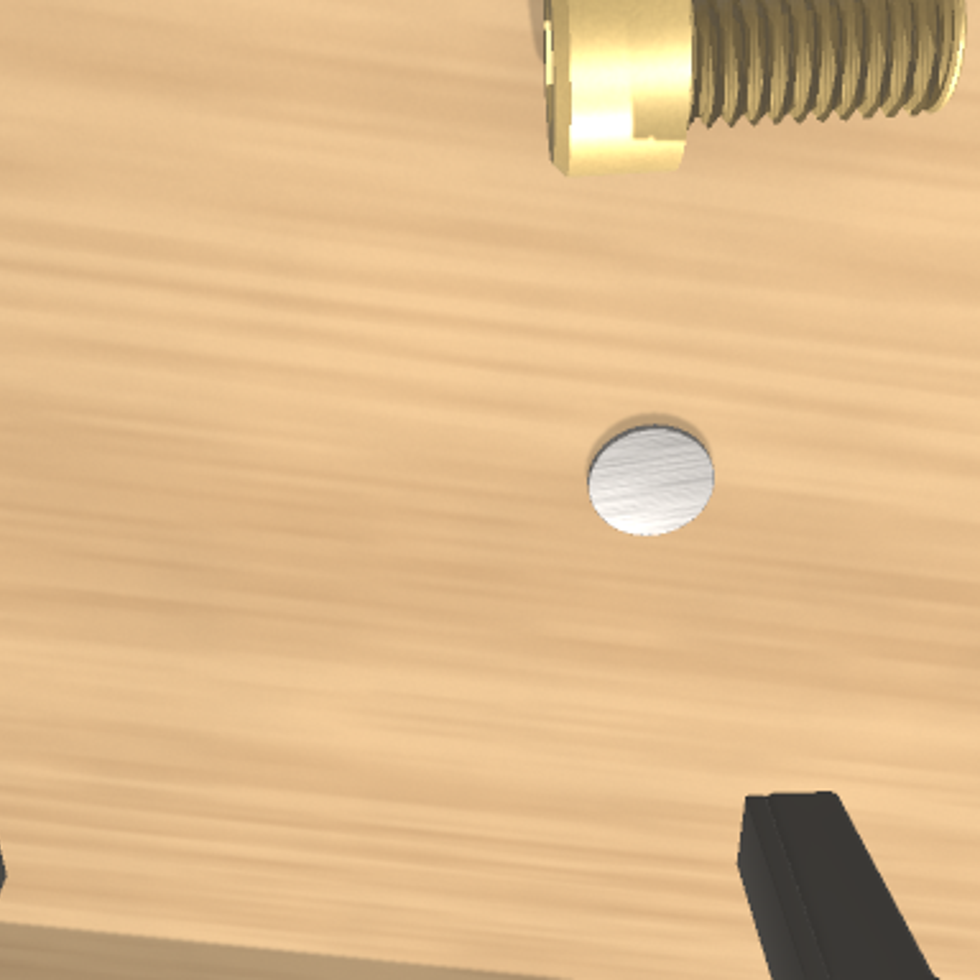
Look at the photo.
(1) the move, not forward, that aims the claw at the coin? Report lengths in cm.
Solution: 4.8 cm to the right / 0.6 cm up
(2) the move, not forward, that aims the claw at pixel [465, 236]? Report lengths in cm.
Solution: 1.4 cm to the right / 5.2 cm up
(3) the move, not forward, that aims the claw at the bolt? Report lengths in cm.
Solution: 4.9 cm to the right / 8.2 cm up
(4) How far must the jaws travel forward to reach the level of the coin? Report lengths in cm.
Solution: ~8.5 cm
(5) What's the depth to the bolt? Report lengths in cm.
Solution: ~16.6 cm
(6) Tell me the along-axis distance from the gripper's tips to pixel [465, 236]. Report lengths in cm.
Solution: ~8.5 cm
